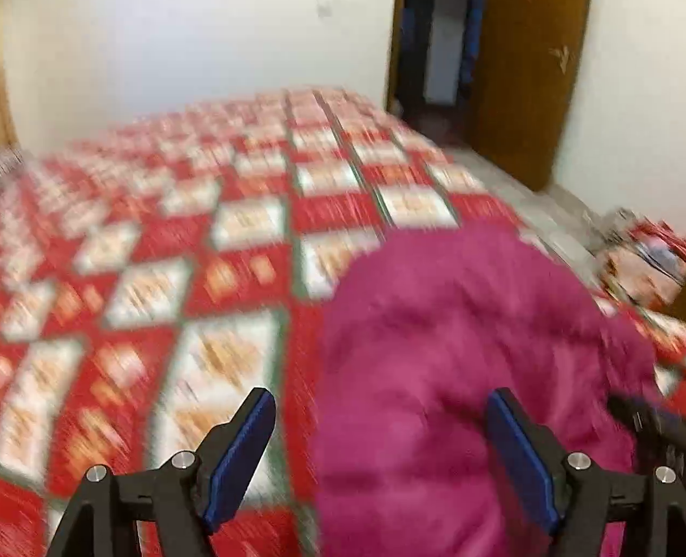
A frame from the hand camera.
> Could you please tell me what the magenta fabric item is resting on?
On the patterned bed cover.
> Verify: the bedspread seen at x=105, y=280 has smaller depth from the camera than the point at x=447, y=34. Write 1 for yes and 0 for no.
1
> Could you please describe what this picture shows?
A robot's or hand-held gripper's fingers reach toward a crumpled magenta cloth item on a bed with a red and white checked cover, in a room with pale walls and an open brown door.
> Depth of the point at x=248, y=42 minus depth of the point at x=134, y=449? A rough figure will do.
~1384 millimeters.
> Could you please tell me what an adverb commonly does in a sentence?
An adverb commonly modifies a verb, an adjective or another adverb.
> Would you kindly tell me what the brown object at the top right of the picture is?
It is a wooden door standing open.
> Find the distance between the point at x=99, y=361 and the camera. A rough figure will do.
~208 millimeters.
